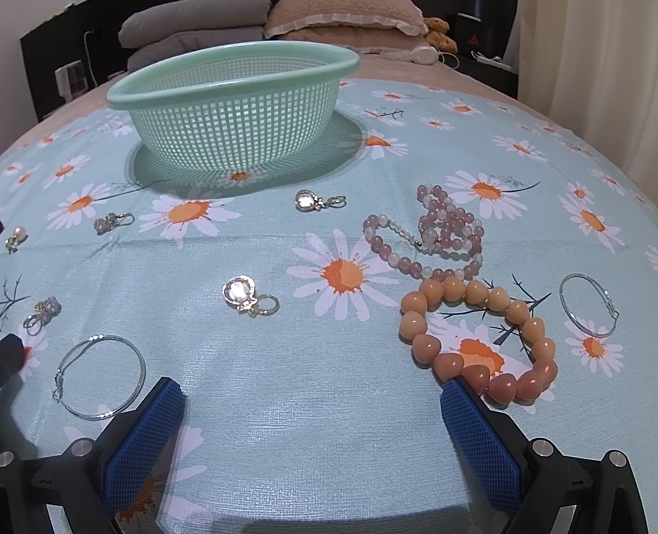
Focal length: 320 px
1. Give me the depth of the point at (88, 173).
roughly 8.8 inches
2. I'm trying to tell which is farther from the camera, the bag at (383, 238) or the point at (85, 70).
bag not visible
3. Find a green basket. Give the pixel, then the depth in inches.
(231, 118), 6.7 inches
